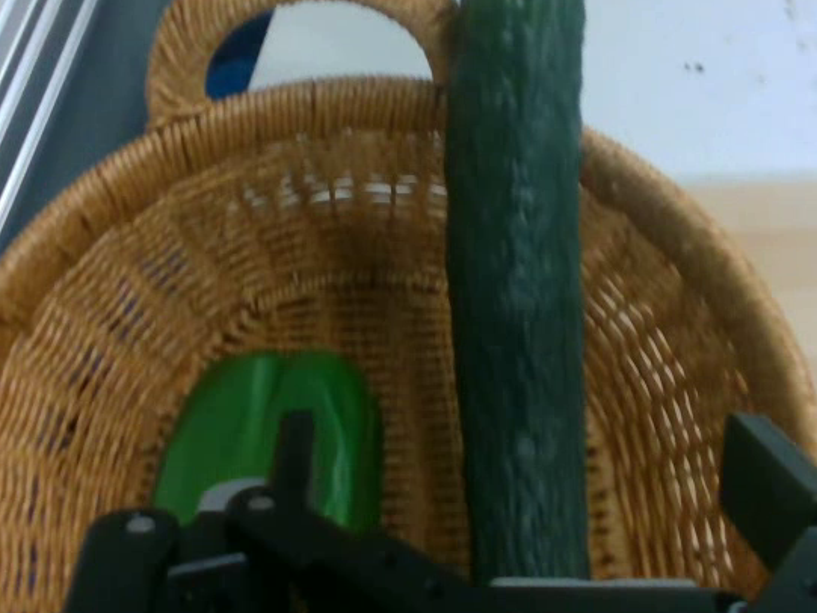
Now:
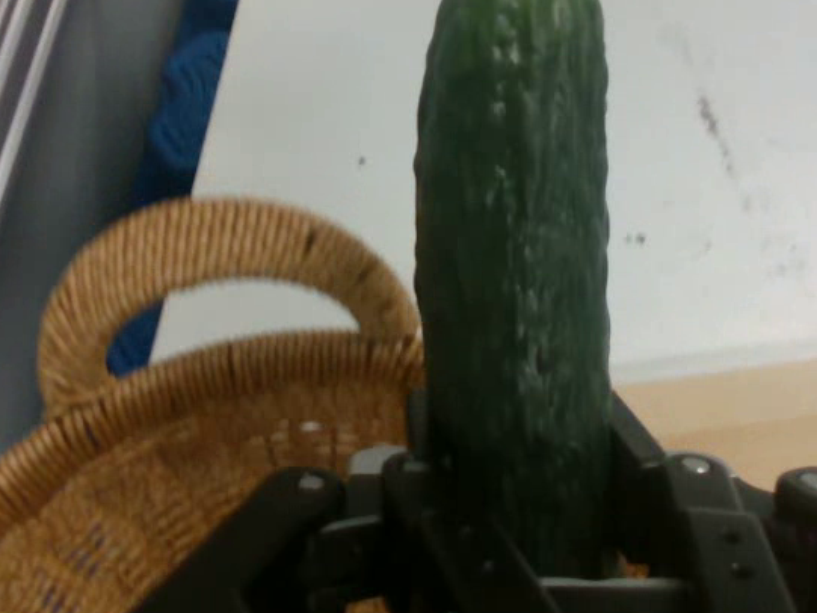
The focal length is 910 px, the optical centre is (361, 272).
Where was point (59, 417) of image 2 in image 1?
[160, 127]
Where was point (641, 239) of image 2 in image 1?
[699, 68]
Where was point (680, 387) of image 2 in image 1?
[717, 196]
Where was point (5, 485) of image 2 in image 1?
[109, 180]
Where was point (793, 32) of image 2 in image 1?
out of view
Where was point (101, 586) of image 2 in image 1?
[176, 307]
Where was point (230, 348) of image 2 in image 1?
[314, 85]
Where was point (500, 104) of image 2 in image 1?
moved
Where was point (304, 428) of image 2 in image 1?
[368, 182]
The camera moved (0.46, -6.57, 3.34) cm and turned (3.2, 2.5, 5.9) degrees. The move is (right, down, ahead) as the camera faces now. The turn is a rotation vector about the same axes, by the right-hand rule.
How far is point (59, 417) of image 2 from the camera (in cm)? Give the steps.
In image 1: (160, 127)
Lens distortion: small
Without the rotation = (160, 127) rotated by (-3.2, -2.5, -5.9) degrees = (108, 201)
Disparity in y = 201 - 417 = -216 px
Pixels from centre = 201 - 272 = -71 px
Depth = (focal length · move down - pixels from centre · move ahead) / disparity = (910 · (-6.57) - (-71) · 3.34) / (-216) = (-5978.7 - (-237.14)) / (-216) = -5741.56 / (-216) = 26.6 cm
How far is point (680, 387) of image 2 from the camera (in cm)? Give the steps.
In image 1: (717, 196)
Lens distortion: small
Without the rotation = (717, 196) rotated by (-3.2, -2.5, -5.9) degrees = (664, 214)
Disparity in y = 214 - 387 = -173 px
Pixels from centre = 214 - 272 = -58 px
Depth = (focal length · move down - pixels from centre · move ahead) / disparity = (910 · (-6.57) - (-58) · 3.34) / (-173) = (-5978.7 - (-193.72)) / (-173) = -5784.98 / (-173) = 33.4 cm
